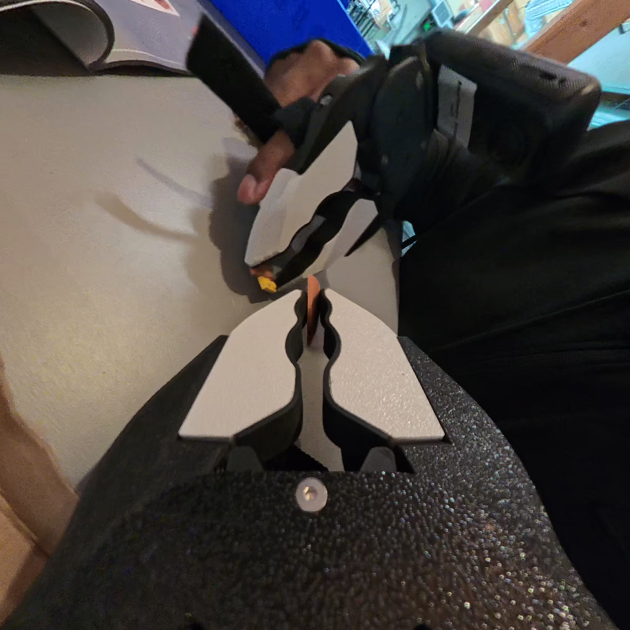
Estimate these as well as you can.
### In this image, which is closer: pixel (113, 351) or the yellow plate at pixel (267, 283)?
Pixel (113, 351) is closest.

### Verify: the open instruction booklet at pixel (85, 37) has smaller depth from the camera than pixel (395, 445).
No

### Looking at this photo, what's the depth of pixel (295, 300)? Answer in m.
0.114 m.

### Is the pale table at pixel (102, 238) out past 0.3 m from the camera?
No

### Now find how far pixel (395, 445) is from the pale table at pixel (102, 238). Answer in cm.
~14.8 cm

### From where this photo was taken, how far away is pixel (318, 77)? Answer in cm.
That's 15.4 cm.

